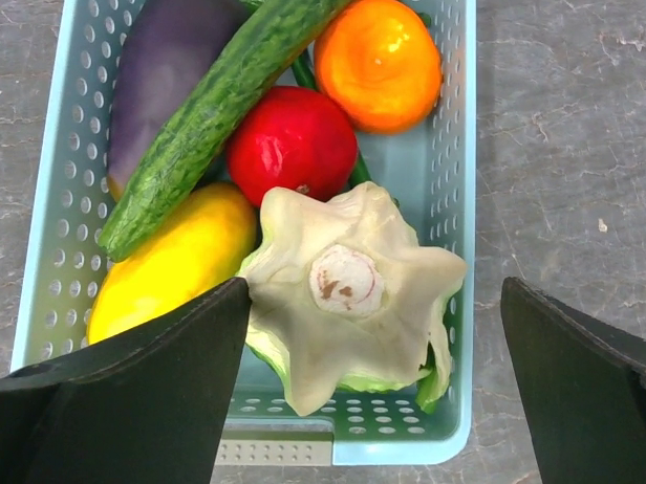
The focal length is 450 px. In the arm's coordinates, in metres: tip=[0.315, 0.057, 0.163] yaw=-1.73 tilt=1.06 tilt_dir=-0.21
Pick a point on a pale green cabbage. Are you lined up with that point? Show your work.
Pale green cabbage: at (346, 348)
Going straight down, the gripper lands at: (374, 284)
Error right in the picture ≈ -0.009 m
Error up in the picture ≈ -0.021 m
Picture right, in the arm's axes = (cos(yaw), sin(yaw)) = (cos(-1.73), sin(-1.73)) = (-0.159, -0.987)
Picture up, in the arm's axes = (-sin(yaw), cos(yaw)) = (0.987, -0.159)
Move = error right · picture right + error up · picture up = -0.009 · (-0.159, -0.987) + (-0.021) · (0.987, -0.159) = (-0.019, 0.012) m
Target = tip + move = (0.315, 0.057) + (-0.019, 0.012) = (0.296, 0.069) m
Length of the move = √((-0.019)² + 0.012²) = 0.022 m
Lined up (within 0.02 m)? 0.022 ≥ 0.02, so no
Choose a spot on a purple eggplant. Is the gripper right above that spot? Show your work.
Purple eggplant: at (163, 70)
Going straight down, the gripper lands at: (374, 284)
Error right in the picture ≈ -0.105 m
Error up in the picture ≈ 0.116 m
Picture right, in the arm's axes = (cos(yaw), sin(yaw)) = (cos(-1.73), sin(-1.73)) = (-0.159, -0.987)
Picture up, in the arm's axes = (-sin(yaw), cos(yaw)) = (0.987, -0.159)
Move = error right · picture right + error up · picture up = -0.105 · (-0.159, -0.987) + 0.116 · (0.987, -0.159) = (0.131, 0.085) m
Target = tip + move = (0.315, 0.057) + (0.131, 0.085) = (0.446, 0.142) m
Length of the move = √(0.131² + 0.085²) = 0.156 m
Lined up (within 0.02 m)? 0.156 ≥ 0.02, so no
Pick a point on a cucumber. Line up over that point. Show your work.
Cucumber: at (220, 96)
Going straight down, the gripper lands at: (374, 284)
Error right in the picture ≈ -0.070 m
Error up in the picture ≈ 0.095 m
Picture right, in the arm's axes = (cos(yaw), sin(yaw)) = (cos(-1.73), sin(-1.73)) = (-0.159, -0.987)
Picture up, in the arm's axes = (-sin(yaw), cos(yaw)) = (0.987, -0.159)
Move = error right · picture right + error up · picture up = -0.070 · (-0.159, -0.987) + 0.095 · (0.987, -0.159) = (0.105, 0.054) m
Target = tip + move = (0.315, 0.057) + (0.105, 0.054) = (0.420, 0.111) m
Length of the move = √(0.105² + 0.054²) = 0.118 m
Lined up to begin with (within 0.02 m)? 0.118 ≥ 0.02, so no
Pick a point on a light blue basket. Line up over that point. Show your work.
Light blue basket: at (457, 191)
Going straight down, the gripper lands at: (374, 284)
Error right in the picture ≈ 0.052 m
Error up in the picture ≈ 0.056 m
Picture right, in the arm's axes = (cos(yaw), sin(yaw)) = (cos(-1.73), sin(-1.73)) = (-0.159, -0.987)
Picture up, in the arm's axes = (-sin(yaw), cos(yaw)) = (0.987, -0.159)
Move = error right · picture right + error up · picture up = 0.052 · (-0.159, -0.987) + 0.056 · (0.987, -0.159) = (0.047, -0.060) m
Target = tip + move = (0.315, 0.057) + (0.047, -0.060) = (0.362, -0.003) m
Length of the move = √(0.047² + (-0.060)²) = 0.076 m
Lined up to begin with (within 0.02 m)? 0.076 ≥ 0.02, so no
